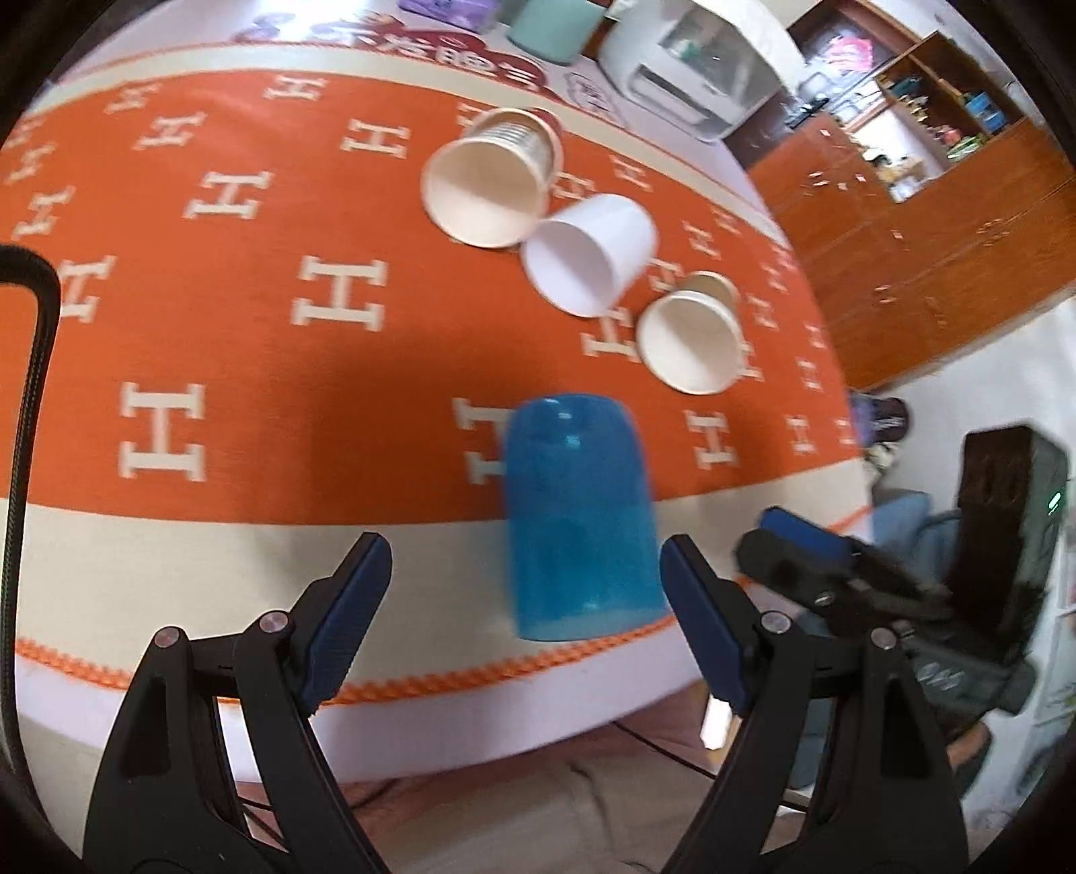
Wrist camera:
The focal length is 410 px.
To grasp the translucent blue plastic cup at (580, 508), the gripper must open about 6 centimetres.
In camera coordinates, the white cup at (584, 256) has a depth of 22 centimetres.
